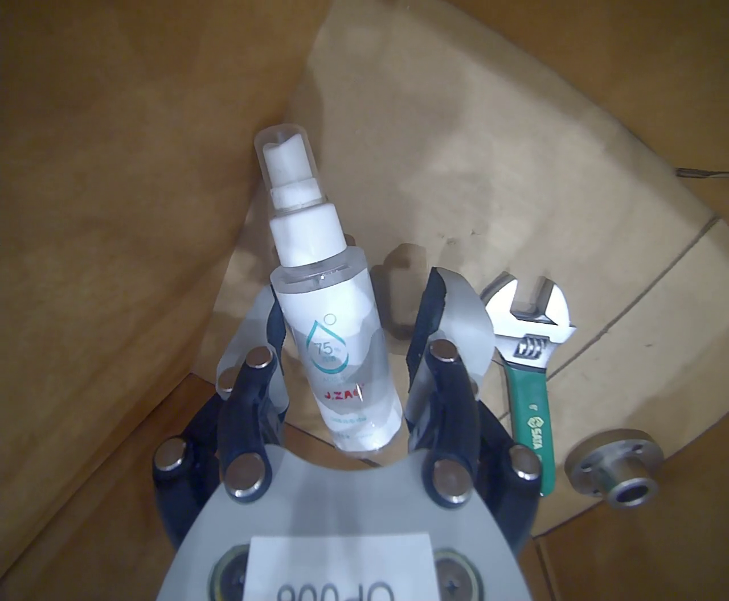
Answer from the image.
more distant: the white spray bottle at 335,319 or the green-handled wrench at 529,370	green-handled wrench
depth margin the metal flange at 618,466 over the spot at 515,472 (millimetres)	87
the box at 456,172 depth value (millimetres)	119
